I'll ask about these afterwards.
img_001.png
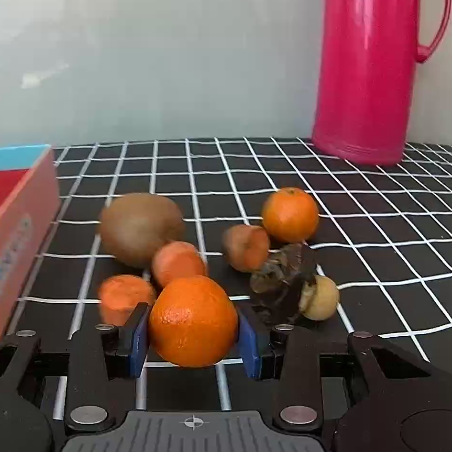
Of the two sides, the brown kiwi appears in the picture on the left.
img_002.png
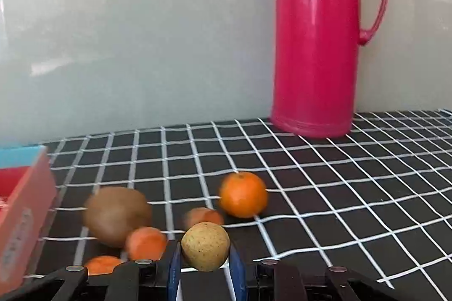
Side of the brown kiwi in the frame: left.
